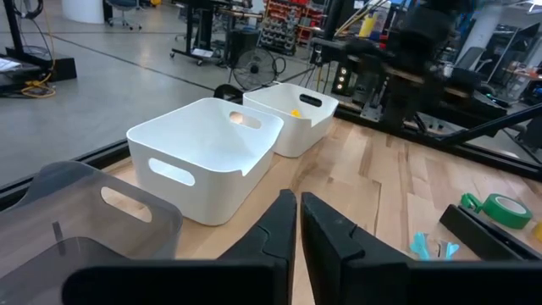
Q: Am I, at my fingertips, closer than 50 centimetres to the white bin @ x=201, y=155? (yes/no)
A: Yes.
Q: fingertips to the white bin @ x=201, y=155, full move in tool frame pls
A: Left by 12.7 centimetres / down by 9.6 centimetres / forward by 31.9 centimetres.
